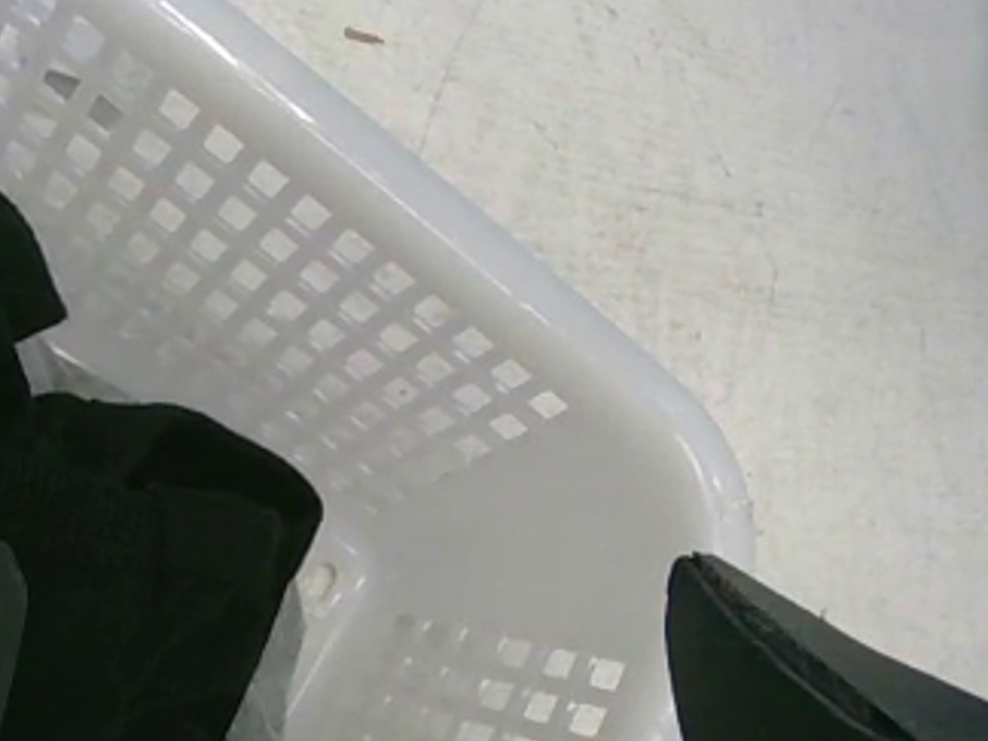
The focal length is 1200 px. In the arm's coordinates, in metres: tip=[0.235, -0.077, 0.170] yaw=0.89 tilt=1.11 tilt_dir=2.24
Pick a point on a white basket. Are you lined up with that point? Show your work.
White basket: at (477, 425)
Where the gripper would land if lowered vertically: (192, 595)
Error right in the picture ~ 0.067 m
Error up in the picture ~ 0.040 m
Picture right, in the arm's axes = (cos(yaw), sin(yaw)) = (cos(0.89), sin(0.89)) = (0.629, 0.777)
Picture up, in the arm's axes = (-sin(yaw), cos(yaw)) = (-0.777, 0.629)
Move = error right * picture right + error up * picture up = 0.067 * (0.629, 0.777) + 0.040 * (-0.777, 0.629) = (0.011, 0.077) m
Target = tip + move = (0.235, -0.077) + (0.011, 0.077) = (0.246, 0.000) m
Distance to move = sqrt(0.011**2 + 0.077**2) = 0.078 m
Lined up (within 0.02 m)? 0.078 >= 0.02, so no
